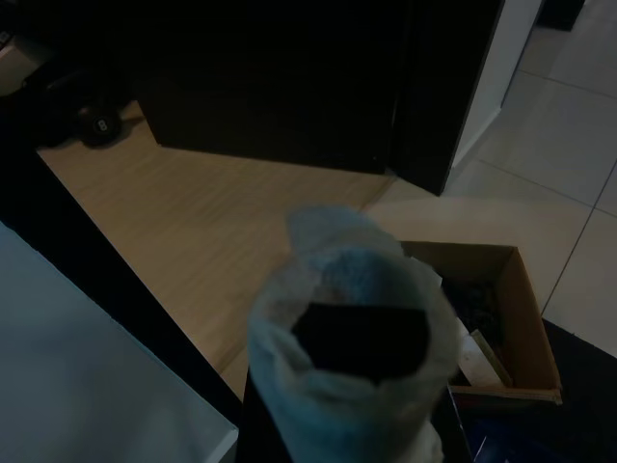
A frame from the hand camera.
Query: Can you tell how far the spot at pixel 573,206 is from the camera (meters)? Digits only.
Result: 0.95
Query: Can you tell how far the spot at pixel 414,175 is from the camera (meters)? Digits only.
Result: 1.01
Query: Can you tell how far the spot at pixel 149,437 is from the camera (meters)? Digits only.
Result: 0.39
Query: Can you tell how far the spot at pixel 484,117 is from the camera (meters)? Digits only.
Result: 0.99
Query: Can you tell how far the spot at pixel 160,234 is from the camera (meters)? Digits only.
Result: 0.98
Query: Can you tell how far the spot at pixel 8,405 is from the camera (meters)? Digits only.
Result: 0.24
